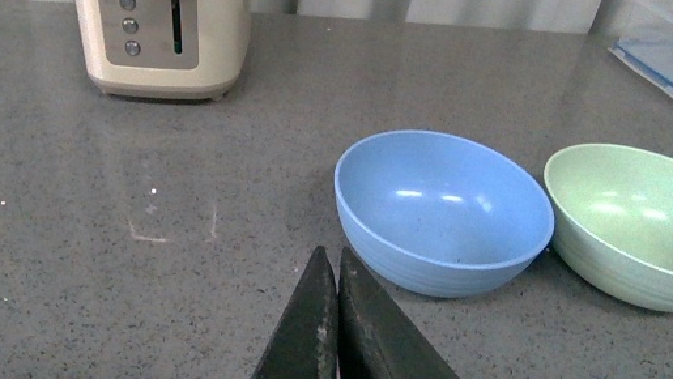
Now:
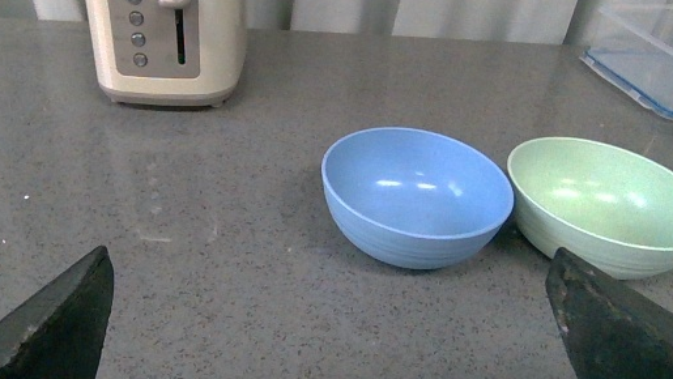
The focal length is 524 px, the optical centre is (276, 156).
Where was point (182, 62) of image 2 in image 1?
[178, 50]
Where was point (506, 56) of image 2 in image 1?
[528, 47]
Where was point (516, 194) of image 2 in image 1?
[557, 213]
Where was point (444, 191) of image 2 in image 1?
[472, 204]
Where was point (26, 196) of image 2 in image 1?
[3, 202]
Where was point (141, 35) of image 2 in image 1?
[133, 21]
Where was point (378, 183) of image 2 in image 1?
[396, 193]
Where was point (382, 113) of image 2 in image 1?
[396, 108]
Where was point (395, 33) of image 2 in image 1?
[409, 19]
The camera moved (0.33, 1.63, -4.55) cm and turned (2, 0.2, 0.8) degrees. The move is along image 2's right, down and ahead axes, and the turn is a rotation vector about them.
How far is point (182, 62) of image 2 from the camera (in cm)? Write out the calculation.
Match in image 1: (178, 50)
Lens distortion: small
Corrected for the turn = (178, 50) rotated by (-2, -0.2, -0.8) degrees = (175, 70)
Parallax in y = 70 - 62 = 8 px, too small to triangulate
Depth ≈ 50.2 cm
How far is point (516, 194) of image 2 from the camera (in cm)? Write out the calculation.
Match in image 1: (557, 213)
Lens distortion: small
Corrected for the turn = (557, 213) rotated by (-2, -0.2, -0.8) degrees = (557, 228)
Parallax in x = 557 - 516 = 41 px
Pixels from centre = 557 - 276 = 281 px
Depth = (focal length · move right - pixels from centre · move ahead) / parallax = (524 · 0.33 - 281 · (-4.55)) / 41 = (172.92 - (-1278.55)) / 41 = 1451.47 / 41 = 35.4 cm
